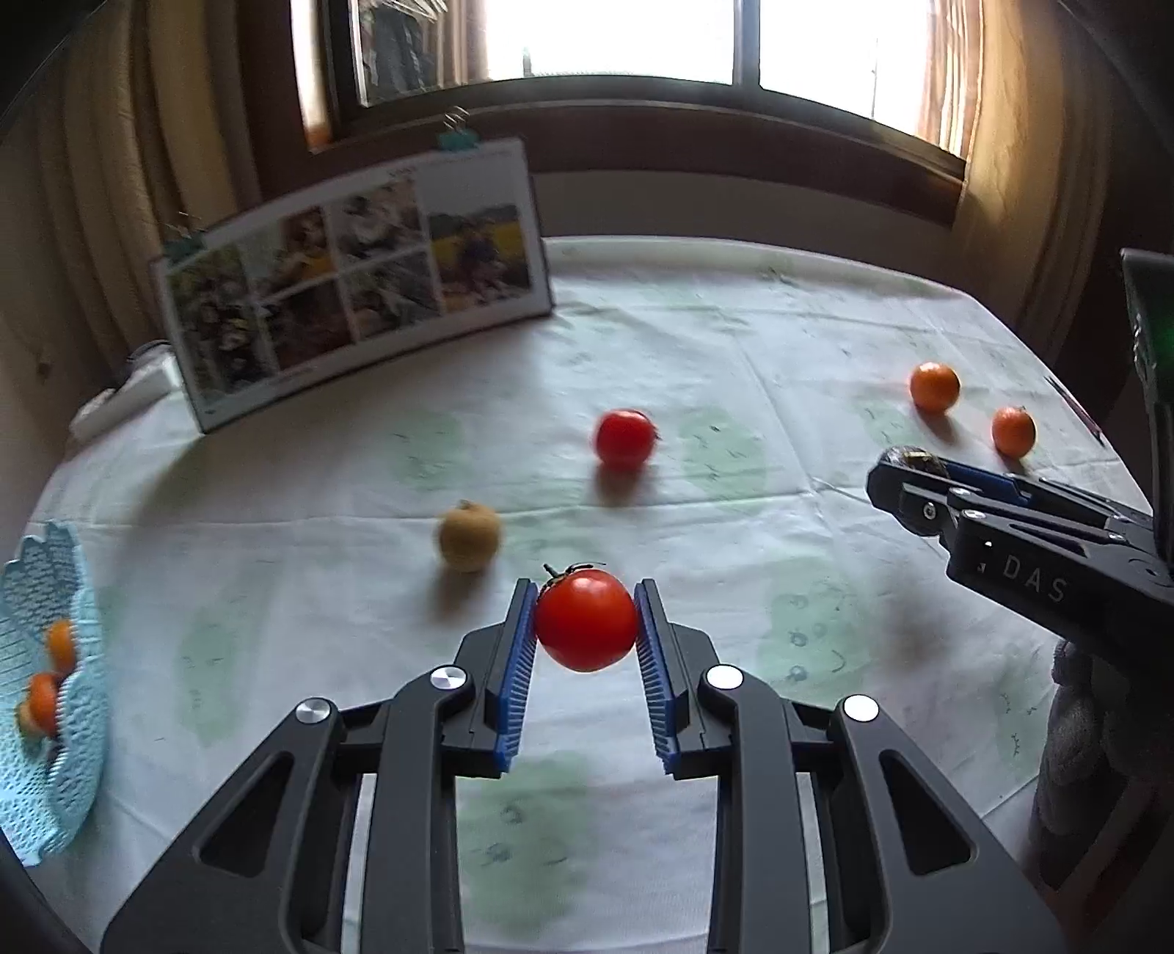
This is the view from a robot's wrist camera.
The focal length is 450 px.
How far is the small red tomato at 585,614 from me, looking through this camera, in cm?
10.3

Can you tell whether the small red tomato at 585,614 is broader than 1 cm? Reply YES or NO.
YES

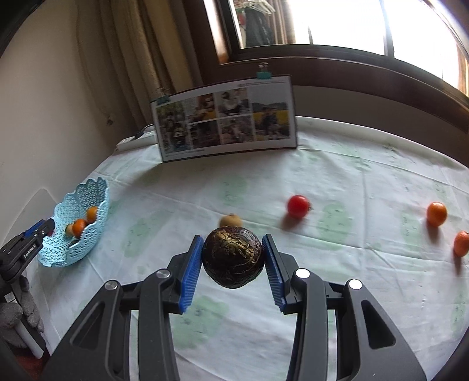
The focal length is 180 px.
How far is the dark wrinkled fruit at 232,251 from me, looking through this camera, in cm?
9.9

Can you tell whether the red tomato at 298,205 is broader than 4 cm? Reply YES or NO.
NO

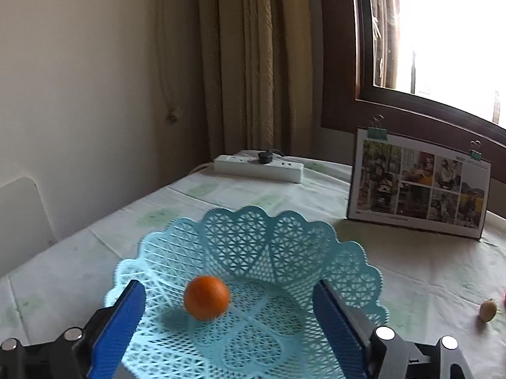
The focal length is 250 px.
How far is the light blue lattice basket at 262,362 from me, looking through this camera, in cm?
17.0

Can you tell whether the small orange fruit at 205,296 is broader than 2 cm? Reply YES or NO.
YES

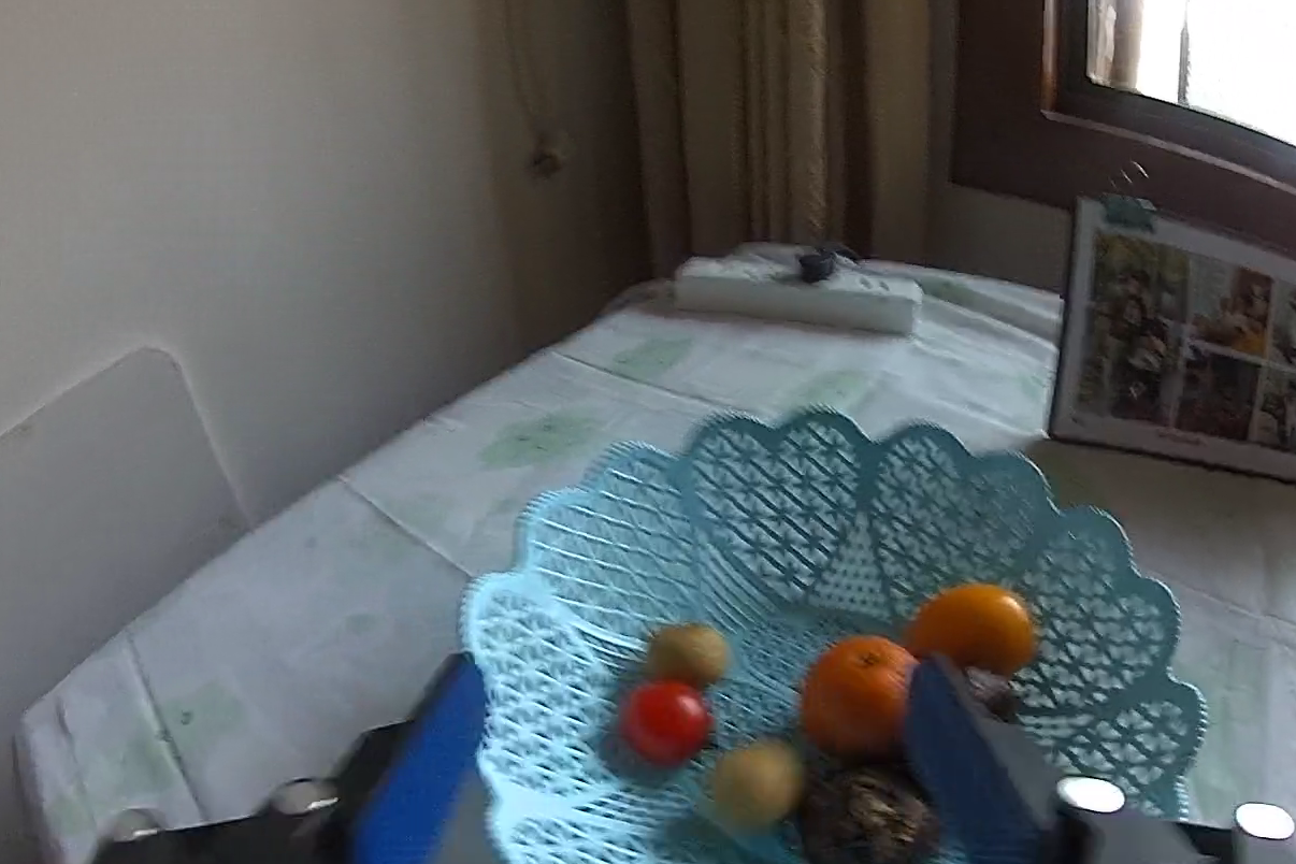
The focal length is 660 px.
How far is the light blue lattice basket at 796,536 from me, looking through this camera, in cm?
25.8

